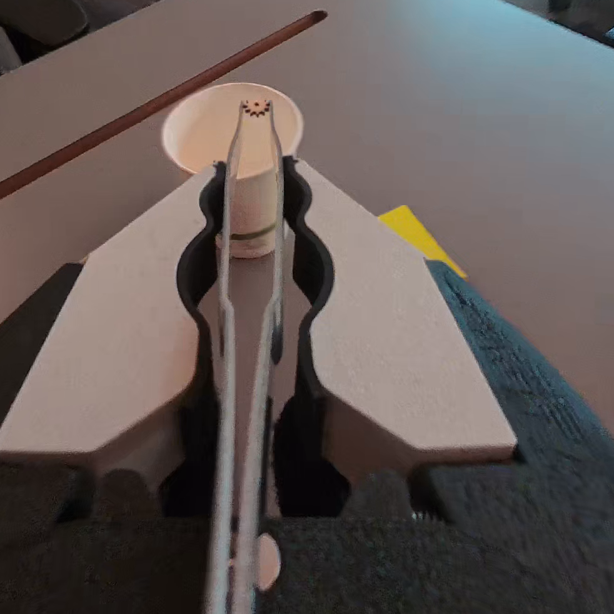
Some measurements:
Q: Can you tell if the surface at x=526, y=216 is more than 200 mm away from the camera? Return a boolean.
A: True
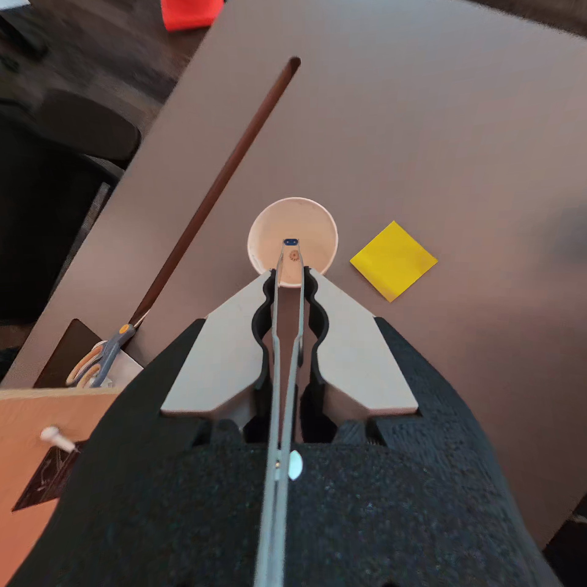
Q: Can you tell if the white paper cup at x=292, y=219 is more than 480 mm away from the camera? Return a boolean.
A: False
